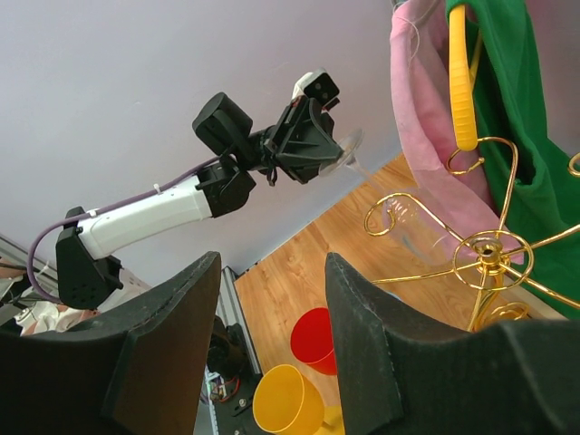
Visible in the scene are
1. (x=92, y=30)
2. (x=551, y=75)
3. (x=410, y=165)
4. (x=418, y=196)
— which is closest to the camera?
(x=410, y=165)

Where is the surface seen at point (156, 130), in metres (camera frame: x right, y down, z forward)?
(-0.285, -0.185, 0.765)

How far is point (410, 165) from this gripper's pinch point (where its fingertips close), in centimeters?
25.4

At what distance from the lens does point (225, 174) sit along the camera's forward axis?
50.5cm

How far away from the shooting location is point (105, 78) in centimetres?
68.7

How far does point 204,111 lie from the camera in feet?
1.608

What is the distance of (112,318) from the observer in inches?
3.13

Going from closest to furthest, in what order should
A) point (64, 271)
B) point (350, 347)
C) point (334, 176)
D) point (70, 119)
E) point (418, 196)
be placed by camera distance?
point (350, 347), point (418, 196), point (64, 271), point (70, 119), point (334, 176)

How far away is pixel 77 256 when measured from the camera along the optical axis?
476mm

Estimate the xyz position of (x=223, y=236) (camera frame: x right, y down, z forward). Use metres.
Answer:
(-0.172, 0.056, 0.951)

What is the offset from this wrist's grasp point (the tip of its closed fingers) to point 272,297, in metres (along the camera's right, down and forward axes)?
(-0.029, 0.175, 0.684)

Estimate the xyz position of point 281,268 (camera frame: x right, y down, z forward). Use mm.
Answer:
(-15, 134, 882)

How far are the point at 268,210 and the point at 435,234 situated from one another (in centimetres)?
59.0

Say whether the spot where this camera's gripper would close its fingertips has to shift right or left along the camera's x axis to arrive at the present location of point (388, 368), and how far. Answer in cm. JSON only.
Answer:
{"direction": "right", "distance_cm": 2.4}

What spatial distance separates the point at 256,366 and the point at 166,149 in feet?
1.672

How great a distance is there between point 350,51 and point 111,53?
51.0 cm

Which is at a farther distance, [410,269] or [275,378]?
[410,269]

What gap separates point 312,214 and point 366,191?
17.6 cm

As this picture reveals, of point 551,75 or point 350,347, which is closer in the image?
point 350,347

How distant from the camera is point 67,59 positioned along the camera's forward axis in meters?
0.652

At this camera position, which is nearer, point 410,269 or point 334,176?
point 410,269

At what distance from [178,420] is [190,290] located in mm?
34

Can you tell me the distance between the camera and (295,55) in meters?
0.780

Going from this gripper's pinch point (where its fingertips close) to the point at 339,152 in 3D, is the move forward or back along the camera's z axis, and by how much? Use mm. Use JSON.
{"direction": "forward", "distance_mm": 244}

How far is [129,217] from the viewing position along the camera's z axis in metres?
0.492

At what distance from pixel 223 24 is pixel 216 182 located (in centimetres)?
39.3

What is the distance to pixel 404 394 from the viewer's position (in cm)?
5.7
